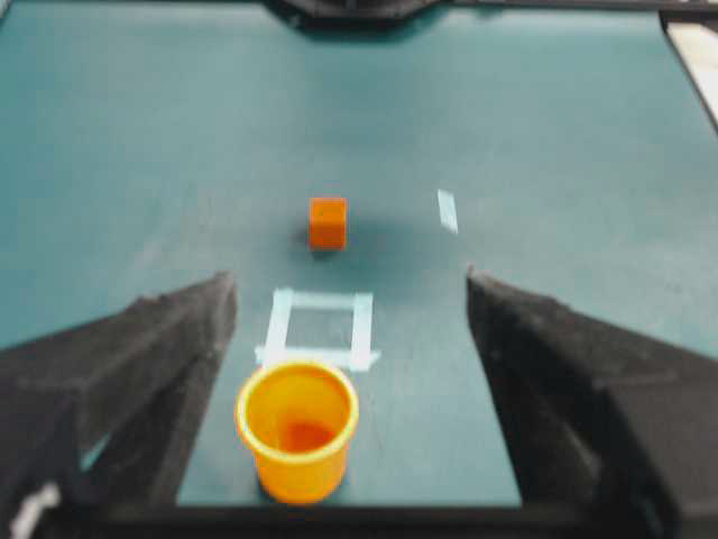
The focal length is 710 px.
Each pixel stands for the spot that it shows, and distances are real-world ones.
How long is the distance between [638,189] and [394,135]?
21.2 cm

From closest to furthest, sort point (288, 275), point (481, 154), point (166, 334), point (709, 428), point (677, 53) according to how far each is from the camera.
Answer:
point (709, 428), point (166, 334), point (288, 275), point (481, 154), point (677, 53)

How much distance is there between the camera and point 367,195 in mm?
573

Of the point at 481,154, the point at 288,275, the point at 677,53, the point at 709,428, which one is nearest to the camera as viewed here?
the point at 709,428

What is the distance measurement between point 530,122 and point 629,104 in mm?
111

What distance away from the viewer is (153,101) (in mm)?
673

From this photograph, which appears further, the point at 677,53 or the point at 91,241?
the point at 677,53

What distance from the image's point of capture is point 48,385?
3.76 inches

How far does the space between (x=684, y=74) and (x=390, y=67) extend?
0.307 m

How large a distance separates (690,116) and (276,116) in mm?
393

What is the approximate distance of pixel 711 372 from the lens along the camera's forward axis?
98 mm

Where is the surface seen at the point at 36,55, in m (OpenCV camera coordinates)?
(-0.321, -0.217, 0.736)

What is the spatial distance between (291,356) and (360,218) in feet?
0.480

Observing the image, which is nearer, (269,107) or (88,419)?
(88,419)

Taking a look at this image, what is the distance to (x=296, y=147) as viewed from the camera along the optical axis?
2.039 feet

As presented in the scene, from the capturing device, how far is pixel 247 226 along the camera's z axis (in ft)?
1.775

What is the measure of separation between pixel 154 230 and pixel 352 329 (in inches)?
6.95

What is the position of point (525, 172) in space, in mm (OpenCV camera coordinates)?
(152, -78, 603)

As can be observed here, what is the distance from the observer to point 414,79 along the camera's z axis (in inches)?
28.28

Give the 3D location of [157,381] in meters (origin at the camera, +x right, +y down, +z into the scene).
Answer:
(-0.031, 0.019, 0.119)

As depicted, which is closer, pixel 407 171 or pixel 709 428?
pixel 709 428

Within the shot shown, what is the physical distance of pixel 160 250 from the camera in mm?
518

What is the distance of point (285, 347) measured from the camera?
1.487 feet
